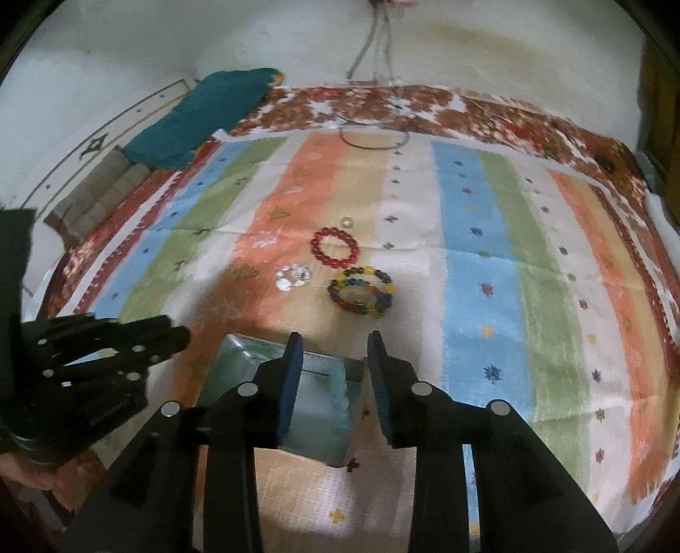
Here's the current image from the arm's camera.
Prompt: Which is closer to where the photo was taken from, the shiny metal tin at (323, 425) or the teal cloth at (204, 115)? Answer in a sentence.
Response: In this photo, of the shiny metal tin at (323, 425) and the teal cloth at (204, 115), the one closer to the camera is the shiny metal tin.

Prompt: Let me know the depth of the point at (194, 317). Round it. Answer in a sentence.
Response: From the viewpoint of this photo, the point at (194, 317) is 12 in away.

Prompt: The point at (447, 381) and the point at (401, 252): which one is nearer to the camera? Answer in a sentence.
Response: Between the point at (447, 381) and the point at (401, 252), the one more in the foreground is the point at (447, 381).

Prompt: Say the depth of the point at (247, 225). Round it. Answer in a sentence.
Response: The image puts the point at (247, 225) at a depth of 17 in.

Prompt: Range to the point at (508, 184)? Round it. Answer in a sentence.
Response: In this image, the depth of the point at (508, 184) is roughly 18 in.

